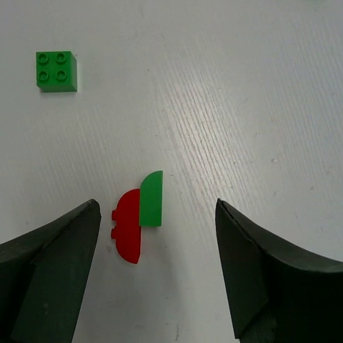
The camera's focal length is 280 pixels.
the red half-round lego at (128, 225) compared to the spot at (292, 235), nearer: The red half-round lego at (128, 225).
the spot at (302, 57) compared to the green half-round lego at (152, 199), nearer: The green half-round lego at (152, 199).
the spot at (97, 111) compared to the spot at (225, 228), nearer: The spot at (225, 228).
camera range to the spot at (39, 199): 26.4 centimetres.
